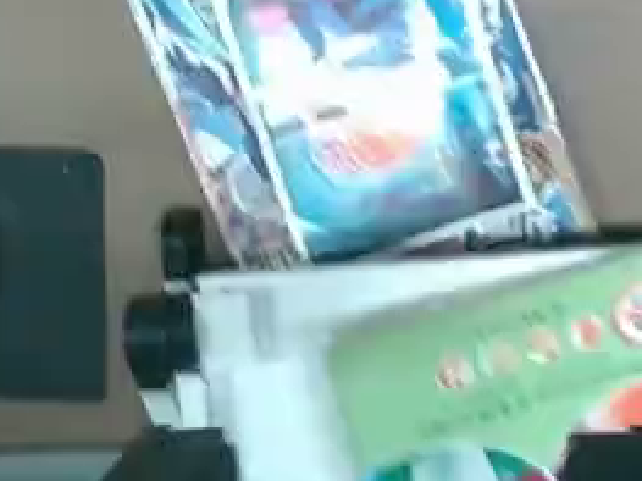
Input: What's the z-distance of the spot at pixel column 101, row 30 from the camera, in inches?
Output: 23.0 in.
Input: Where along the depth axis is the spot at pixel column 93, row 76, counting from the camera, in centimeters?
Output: 59.0 cm.
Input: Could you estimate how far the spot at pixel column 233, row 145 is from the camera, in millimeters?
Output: 576 mm.
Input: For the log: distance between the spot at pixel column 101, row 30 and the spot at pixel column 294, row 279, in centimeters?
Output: 22.6 cm.
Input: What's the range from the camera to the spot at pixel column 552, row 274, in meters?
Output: 0.427 m.
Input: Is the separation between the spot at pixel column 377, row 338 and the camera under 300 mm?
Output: No.
